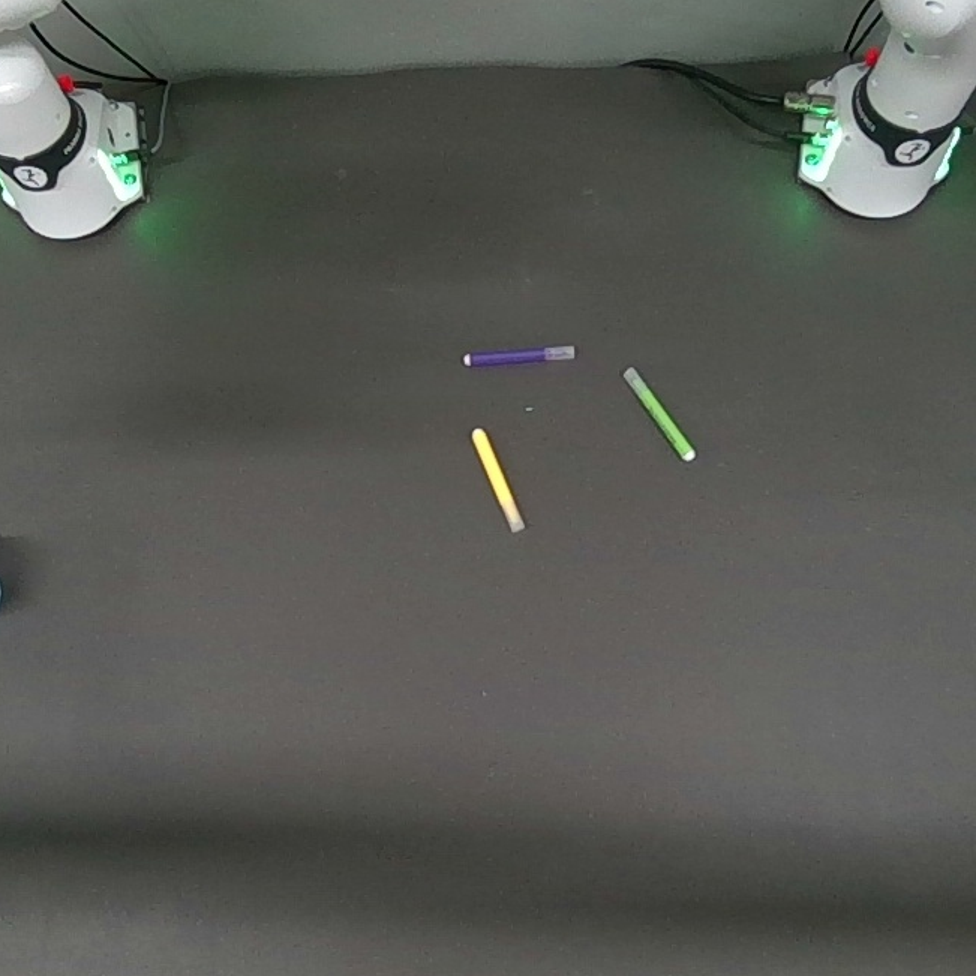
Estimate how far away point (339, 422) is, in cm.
116.1
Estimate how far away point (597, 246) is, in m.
1.23
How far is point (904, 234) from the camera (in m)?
1.21
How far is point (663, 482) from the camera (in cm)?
111.5
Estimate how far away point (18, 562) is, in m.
1.11
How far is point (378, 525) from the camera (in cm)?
111.3
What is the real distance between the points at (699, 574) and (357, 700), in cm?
39.7
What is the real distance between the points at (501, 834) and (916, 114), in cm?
90.3
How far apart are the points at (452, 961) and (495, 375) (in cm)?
64.3
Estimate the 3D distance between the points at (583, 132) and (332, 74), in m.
0.36
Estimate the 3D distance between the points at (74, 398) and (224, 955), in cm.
66.0
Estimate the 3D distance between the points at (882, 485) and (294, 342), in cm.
70.8
